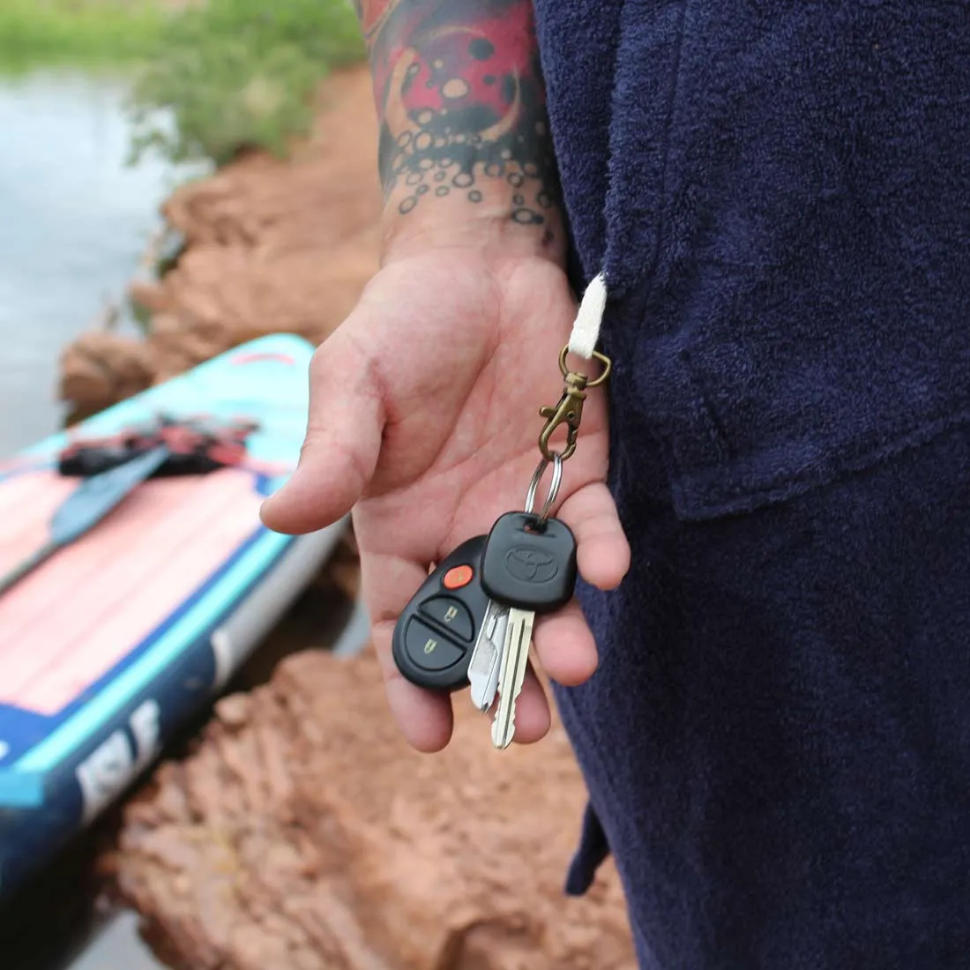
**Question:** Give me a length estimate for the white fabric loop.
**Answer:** 3 cm

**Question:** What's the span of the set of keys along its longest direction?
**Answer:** 12 cm

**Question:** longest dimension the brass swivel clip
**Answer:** 4 cm

